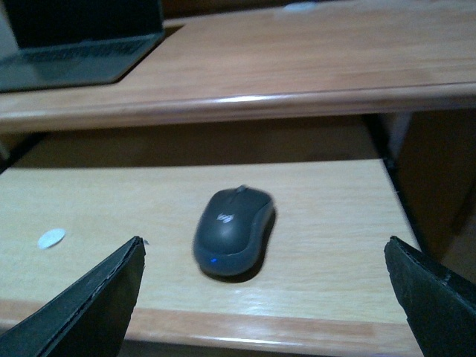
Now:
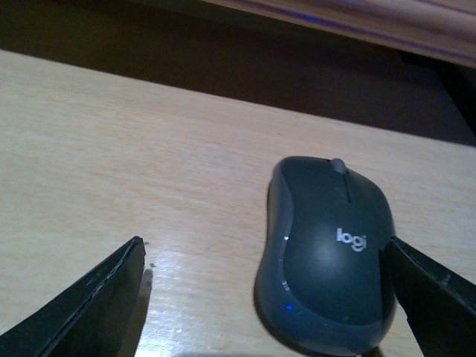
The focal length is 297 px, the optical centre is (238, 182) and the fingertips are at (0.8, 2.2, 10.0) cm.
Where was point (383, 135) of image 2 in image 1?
[302, 166]
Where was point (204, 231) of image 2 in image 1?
[178, 234]
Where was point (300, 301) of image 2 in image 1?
[203, 248]
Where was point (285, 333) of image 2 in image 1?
[206, 269]
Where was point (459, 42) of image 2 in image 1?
[327, 106]
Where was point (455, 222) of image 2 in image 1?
[337, 208]
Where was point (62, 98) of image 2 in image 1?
[118, 185]
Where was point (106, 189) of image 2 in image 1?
[134, 223]
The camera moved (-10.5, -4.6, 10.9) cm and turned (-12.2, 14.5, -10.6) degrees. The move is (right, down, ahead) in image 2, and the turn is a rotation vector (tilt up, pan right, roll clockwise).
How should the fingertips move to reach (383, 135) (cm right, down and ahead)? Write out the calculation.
Same point in image 1: (302, 166)
Lens distortion: small
Corrected for the turn = (302, 166) rotated by (12.2, -14.5, 10.6) degrees = (235, 107)
Shift in x = 235 - 383 = -148 px
Pixels from centre = 235 - 238 = -3 px
Depth = (focal length * move right - pixels from centre * move ahead) / shift = (297 * (-10.5) - (-3) * 10.9) / (-148) = (-3118.5 - (-32.7)) / (-148) = -3085.8 / (-148) = 20.9 cm
Right of the camera = (x - centre x) * depth / focal length = (383 - 238) * 20.9 / 297 = 10.2 cm
Down from the camera = (y - centre y) * depth / focal length = (135 - 182) * 20.9 / 297 = -3.3 cm
Offset = (right, down, depth) - fingertips = (10.2, -3.3, 20.9) - (0.8, 2.2, 10.0) = (9.4, -5.5, 10.9) cm
If I closed now, would that point be between the fingertips? no
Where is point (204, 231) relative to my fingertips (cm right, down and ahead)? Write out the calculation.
Same point in image 1: (178, 234)
Lens distortion: small
Corrected for the turn = (178, 234) rotated by (12.2, -14.5, 10.6) degrees = (91, 152)
Shift in x = 91 - 204 = -113 px
Pixels from centre = 91 - 238 = -147 px
Depth = (focal length * move right - pixels from centre * move ahead) / shift = (297 * (-10.5) - (-147) * 10.9) / (-113) = (-3118.5 - (-1602.3)) / (-113) = -1516.2 / (-113) = 13.4 cm
Right of the camera = (x - centre x) * depth / focal length = (204 - 238) * 13.4 / 297 = -1.5 cm
Down from the camera = (y - centre y) * depth / focal length = (231 - 182) * 13.4 / 297 = 2.2 cm
Offset = (right, down, depth) - fingertips = (-1.5, 2.2, 13.4) - (0.8, 2.2, 10.0) = (-2.3, 0.0, 3.4) cm
If I closed now, would that point be between the fingertips? no
